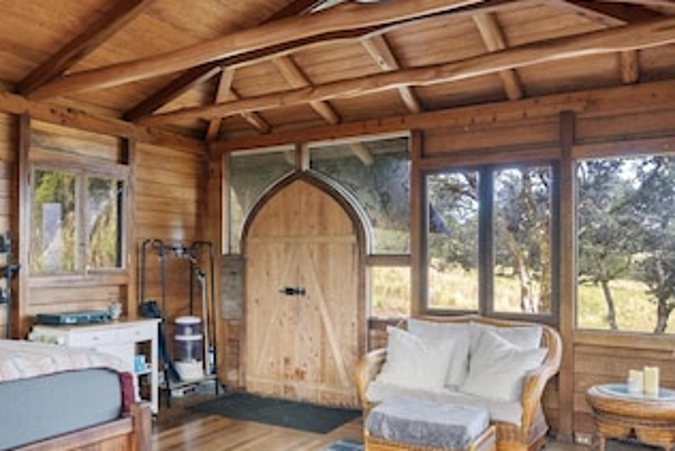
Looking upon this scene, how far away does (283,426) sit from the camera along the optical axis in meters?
5.39

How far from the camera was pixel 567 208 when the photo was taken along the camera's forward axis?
5440 millimetres

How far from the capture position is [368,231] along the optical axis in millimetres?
6357

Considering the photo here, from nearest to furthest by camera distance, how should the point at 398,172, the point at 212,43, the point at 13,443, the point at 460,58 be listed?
1. the point at 13,443
2. the point at 212,43
3. the point at 460,58
4. the point at 398,172

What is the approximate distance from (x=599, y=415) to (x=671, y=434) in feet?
1.22

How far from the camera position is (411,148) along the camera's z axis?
6.06m

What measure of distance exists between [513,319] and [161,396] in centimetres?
334

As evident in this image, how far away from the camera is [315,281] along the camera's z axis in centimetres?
649

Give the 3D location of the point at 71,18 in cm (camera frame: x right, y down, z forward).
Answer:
(-197, -153, 460)

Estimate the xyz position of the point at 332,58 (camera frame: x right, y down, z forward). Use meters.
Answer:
(-0.08, -1.45, 5.79)

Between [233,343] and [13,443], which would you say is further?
[233,343]

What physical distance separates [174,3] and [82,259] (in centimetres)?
233

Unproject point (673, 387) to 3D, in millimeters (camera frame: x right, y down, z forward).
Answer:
(2395, 1192, 5095)

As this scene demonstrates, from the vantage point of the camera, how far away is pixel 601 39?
14.2 feet

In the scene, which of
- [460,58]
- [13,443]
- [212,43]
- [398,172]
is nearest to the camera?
[13,443]

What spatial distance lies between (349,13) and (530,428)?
2.99 metres

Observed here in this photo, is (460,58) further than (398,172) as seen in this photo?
No

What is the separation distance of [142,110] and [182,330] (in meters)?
2.18

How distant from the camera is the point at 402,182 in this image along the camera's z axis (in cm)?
624

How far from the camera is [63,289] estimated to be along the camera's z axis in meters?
5.35

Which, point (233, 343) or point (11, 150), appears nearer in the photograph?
point (11, 150)

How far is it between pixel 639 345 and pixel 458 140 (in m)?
2.15

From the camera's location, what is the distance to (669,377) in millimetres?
5118
